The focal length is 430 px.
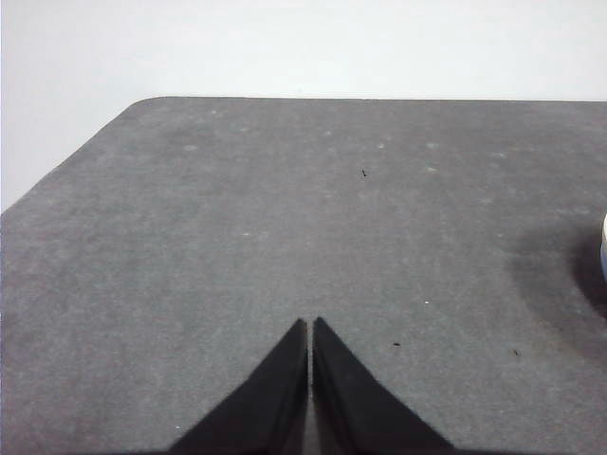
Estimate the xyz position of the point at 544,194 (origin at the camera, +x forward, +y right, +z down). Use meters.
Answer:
(0.438, 0.237, -0.034)

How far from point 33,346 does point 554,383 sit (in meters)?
0.310

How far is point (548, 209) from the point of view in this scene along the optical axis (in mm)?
414

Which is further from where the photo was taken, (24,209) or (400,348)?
(24,209)

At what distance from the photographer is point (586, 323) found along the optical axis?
0.287 metres

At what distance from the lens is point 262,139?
1.821 feet

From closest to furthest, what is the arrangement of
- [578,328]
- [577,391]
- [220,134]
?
[577,391], [578,328], [220,134]

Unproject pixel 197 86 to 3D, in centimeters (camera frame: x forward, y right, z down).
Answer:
(68.4, -17.9, -22.4)

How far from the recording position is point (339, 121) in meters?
0.613

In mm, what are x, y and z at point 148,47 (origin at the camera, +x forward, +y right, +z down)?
(652, -244, -272)

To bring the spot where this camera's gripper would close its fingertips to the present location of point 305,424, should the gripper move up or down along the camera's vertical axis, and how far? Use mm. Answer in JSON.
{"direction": "down", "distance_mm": 73}

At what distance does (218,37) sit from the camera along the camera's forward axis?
0.646 meters

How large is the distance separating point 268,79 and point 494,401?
0.577 metres

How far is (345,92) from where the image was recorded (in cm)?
69.2

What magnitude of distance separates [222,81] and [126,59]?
0.145 m

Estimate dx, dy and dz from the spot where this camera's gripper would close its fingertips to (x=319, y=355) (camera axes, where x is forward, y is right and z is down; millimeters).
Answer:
(-23, 1, 0)

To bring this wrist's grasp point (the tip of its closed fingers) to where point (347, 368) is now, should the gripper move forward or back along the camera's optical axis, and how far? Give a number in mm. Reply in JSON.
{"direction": "back", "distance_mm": 32}

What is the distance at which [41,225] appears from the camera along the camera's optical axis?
0.381m

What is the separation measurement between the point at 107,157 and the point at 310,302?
33.7cm

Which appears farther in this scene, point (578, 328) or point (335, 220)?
point (335, 220)

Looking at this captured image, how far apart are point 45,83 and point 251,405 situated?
0.762m

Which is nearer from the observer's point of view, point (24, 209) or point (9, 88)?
point (24, 209)

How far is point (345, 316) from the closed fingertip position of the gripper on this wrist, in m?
0.172

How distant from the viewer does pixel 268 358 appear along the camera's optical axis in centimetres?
9.7

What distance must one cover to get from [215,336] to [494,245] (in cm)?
23.7

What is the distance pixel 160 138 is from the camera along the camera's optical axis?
552 millimetres

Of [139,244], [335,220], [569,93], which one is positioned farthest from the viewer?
[569,93]
